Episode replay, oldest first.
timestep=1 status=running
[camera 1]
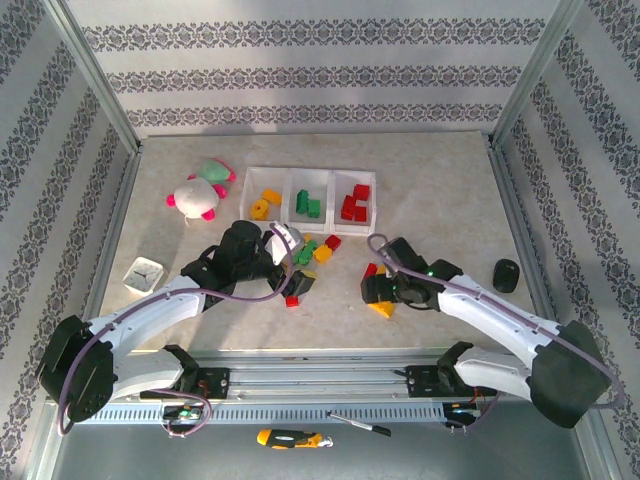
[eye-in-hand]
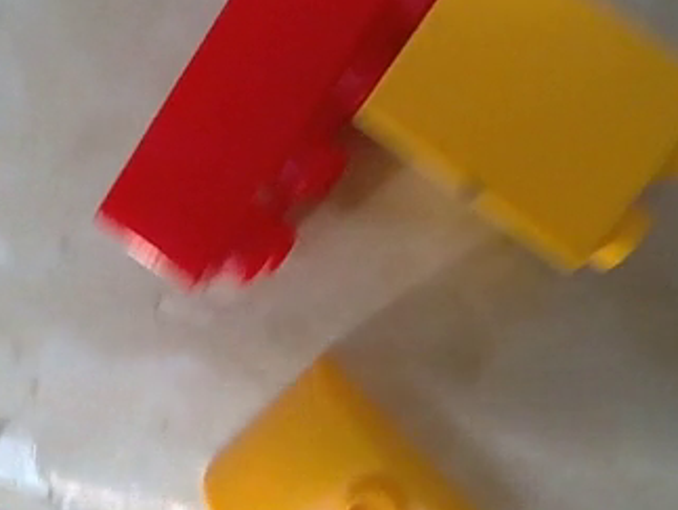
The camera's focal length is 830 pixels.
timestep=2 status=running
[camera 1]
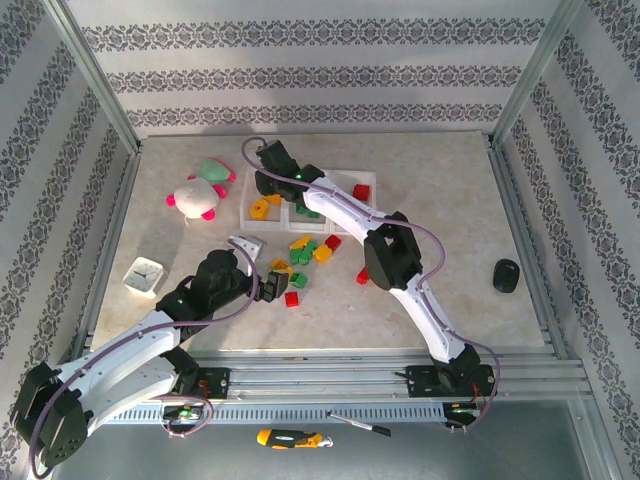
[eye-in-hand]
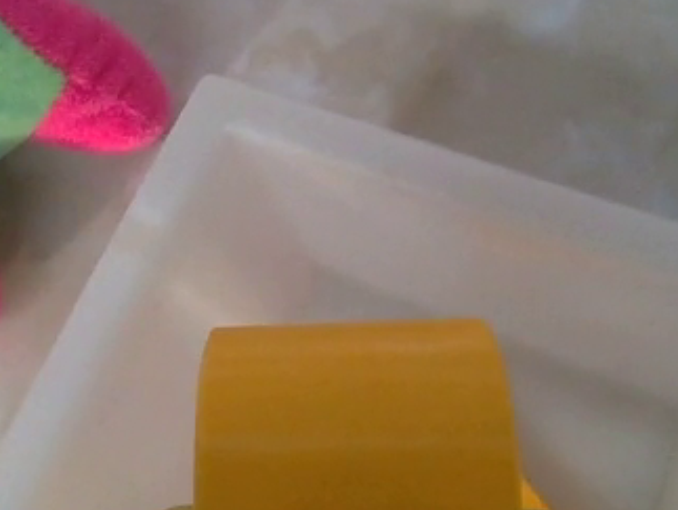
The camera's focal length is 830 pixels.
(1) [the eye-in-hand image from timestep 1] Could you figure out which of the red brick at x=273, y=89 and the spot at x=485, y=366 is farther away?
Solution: The spot at x=485, y=366 is further.
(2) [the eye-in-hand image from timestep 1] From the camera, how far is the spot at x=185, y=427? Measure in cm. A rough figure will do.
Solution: That's 16 cm.
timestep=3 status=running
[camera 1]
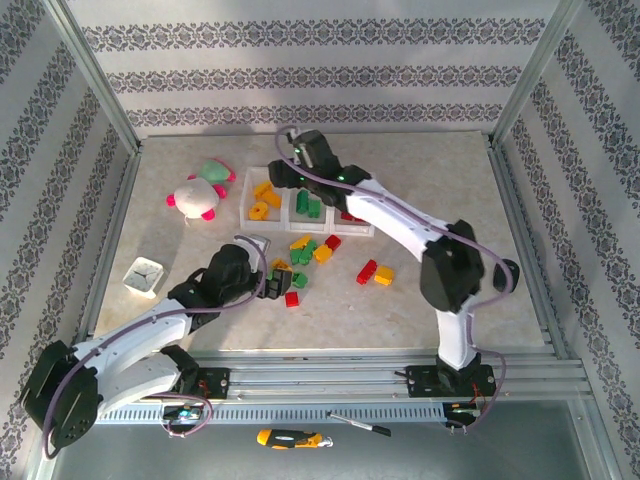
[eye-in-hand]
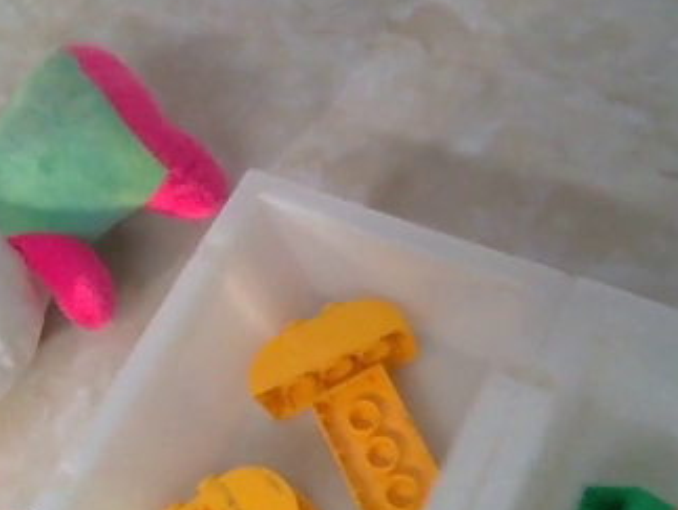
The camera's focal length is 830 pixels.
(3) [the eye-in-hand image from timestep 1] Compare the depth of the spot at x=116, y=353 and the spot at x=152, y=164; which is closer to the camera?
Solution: Closer: the spot at x=152, y=164
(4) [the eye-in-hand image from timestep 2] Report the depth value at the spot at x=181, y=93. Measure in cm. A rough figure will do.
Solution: About 26 cm from the camera.
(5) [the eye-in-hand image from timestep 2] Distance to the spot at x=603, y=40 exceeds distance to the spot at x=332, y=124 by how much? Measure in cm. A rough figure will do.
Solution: The spot at x=603, y=40 is farther by 8 cm.
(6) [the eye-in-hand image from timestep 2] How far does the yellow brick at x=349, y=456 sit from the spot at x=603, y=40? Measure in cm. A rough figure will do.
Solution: Just about 19 cm.
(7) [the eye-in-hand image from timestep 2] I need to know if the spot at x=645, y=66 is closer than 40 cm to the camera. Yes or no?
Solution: yes
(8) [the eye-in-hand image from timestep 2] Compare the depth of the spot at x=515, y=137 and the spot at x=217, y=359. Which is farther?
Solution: That would be the spot at x=515, y=137.
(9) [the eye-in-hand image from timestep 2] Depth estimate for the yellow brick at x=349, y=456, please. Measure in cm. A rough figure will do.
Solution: Approximately 8 cm.
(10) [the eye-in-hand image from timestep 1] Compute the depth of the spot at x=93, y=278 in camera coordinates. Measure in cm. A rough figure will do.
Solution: The spot at x=93, y=278 sits about 16 cm away.
